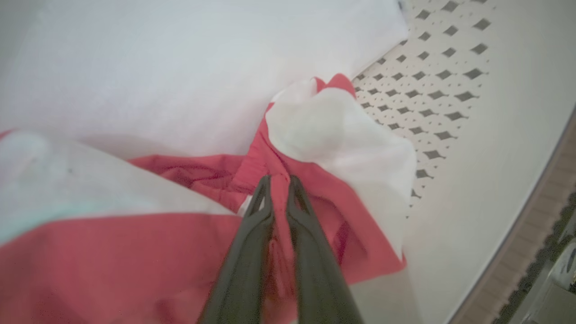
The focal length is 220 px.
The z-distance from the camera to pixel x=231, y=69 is 132 mm.
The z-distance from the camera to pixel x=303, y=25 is 140 mm.
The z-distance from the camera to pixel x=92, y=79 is 105 mm.
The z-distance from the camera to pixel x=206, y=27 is 118 mm.
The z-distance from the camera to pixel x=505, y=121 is 110 mm.
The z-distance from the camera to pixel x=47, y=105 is 101 mm.
